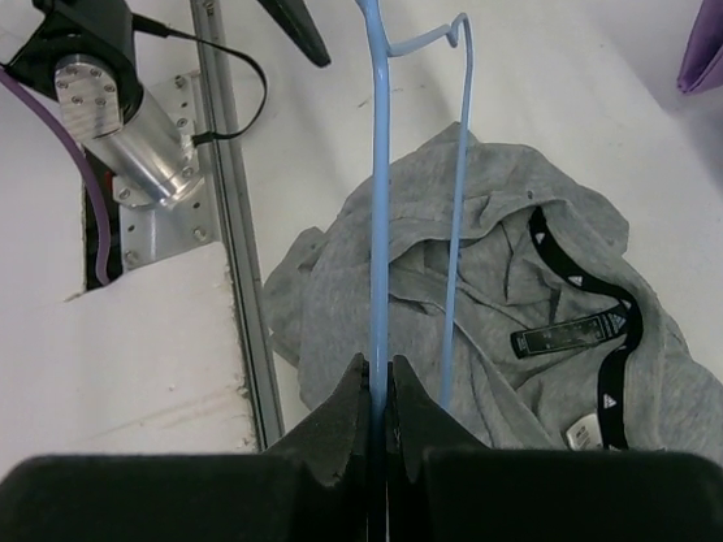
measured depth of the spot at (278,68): 19.6 in
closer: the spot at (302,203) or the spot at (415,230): The spot at (415,230)
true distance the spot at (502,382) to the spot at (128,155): 12.9 in
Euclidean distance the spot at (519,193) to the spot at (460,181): 1.4 in
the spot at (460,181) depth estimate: 12.1 in
